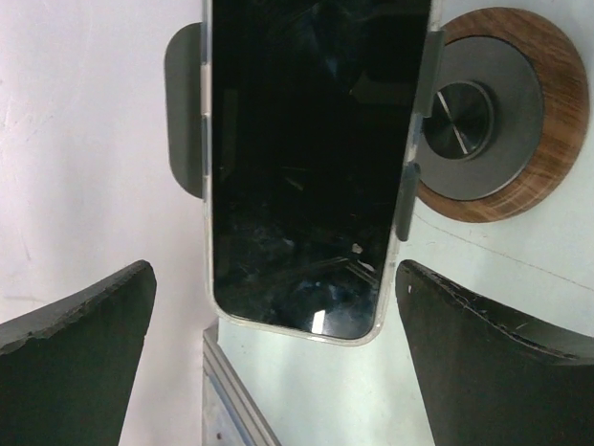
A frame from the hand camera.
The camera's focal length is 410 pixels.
### Say which is more distant from the camera: point x=508, y=366 or point x=473, y=17.
point x=473, y=17

### does point x=510, y=231 exceed 42 centimetres in distance from the camera
Answer yes or no.
no

### Distance of point x=508, y=366 relative to point x=473, y=17? Measure in centimetres.
15.7

### Estimate, in the real 3D scene, the distance from point x=228, y=104 to point x=297, y=380. Measure in centimetres.
29.6

### Check which of point x=228, y=104 and point x=297, y=380 is farther from the camera.
point x=297, y=380

